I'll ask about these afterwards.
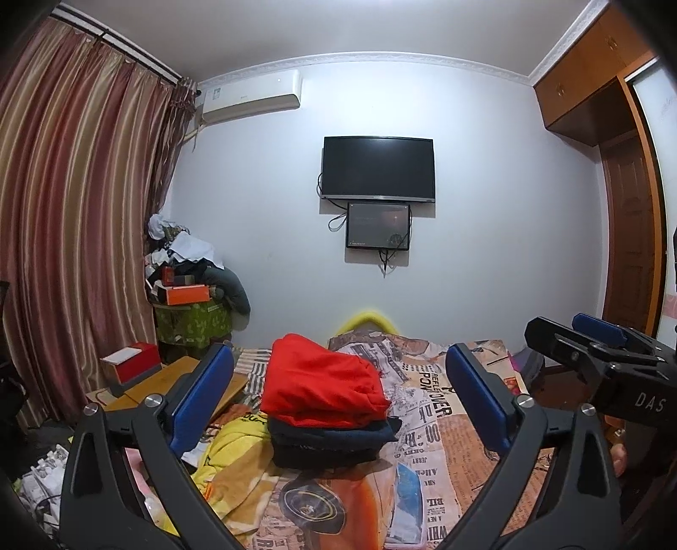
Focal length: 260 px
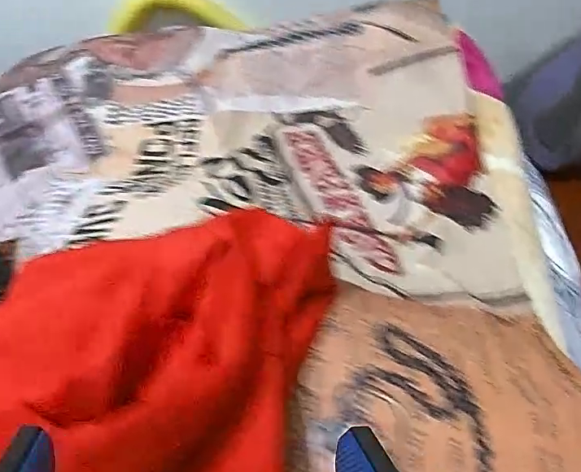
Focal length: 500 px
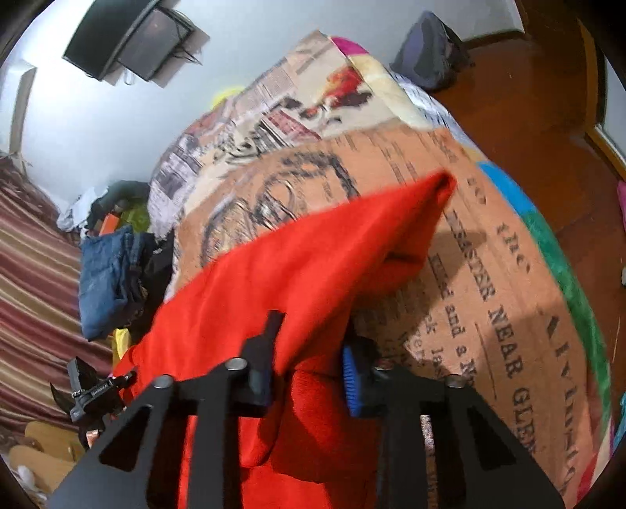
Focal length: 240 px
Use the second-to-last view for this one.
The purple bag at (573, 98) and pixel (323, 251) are 1.16 meters apart.
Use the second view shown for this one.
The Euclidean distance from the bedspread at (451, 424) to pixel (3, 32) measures 1.64 meters.
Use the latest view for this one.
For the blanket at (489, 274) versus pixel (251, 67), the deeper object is pixel (251, 67).
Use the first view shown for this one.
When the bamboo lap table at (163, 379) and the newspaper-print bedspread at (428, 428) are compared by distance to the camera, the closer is the newspaper-print bedspread.
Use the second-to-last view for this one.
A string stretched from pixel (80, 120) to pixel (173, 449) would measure 0.56 meters.
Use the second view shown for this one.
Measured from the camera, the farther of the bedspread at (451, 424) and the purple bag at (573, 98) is the purple bag.
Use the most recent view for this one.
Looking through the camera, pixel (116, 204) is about 1.30 meters away.
